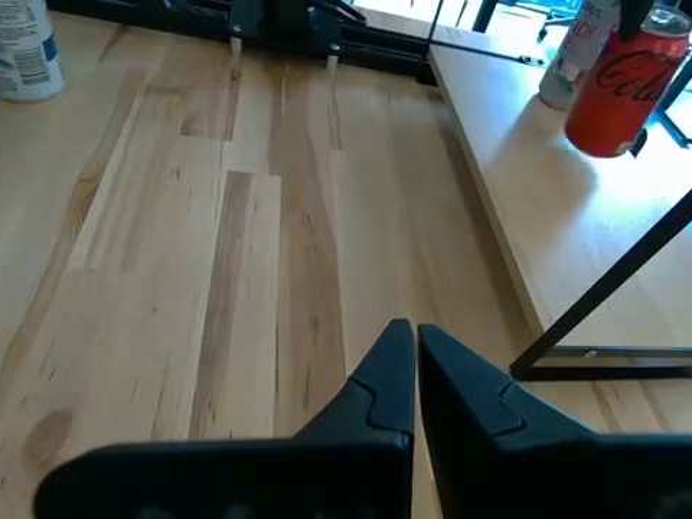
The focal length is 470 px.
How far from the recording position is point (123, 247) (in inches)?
12.79

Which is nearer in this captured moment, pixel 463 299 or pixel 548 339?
pixel 548 339

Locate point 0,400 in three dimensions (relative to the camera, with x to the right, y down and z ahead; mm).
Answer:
(-174, 71, 248)

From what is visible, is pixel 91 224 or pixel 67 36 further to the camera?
pixel 67 36

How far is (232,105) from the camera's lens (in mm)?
459

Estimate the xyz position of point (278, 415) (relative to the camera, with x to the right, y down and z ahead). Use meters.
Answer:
(-0.038, 0.089, 0.269)

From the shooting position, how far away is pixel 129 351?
27.8cm

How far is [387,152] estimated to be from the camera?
1.513 feet

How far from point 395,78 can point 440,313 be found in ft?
1.129

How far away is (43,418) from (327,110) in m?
0.363

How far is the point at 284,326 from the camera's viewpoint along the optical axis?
1.010 ft

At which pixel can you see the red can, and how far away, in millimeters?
[613, 87], 380 millimeters

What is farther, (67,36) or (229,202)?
(67,36)

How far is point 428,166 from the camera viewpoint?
459 millimetres

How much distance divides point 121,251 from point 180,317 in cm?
6.7

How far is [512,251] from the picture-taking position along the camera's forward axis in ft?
1.091

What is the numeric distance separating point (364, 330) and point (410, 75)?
0.386 m

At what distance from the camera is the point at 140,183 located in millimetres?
366
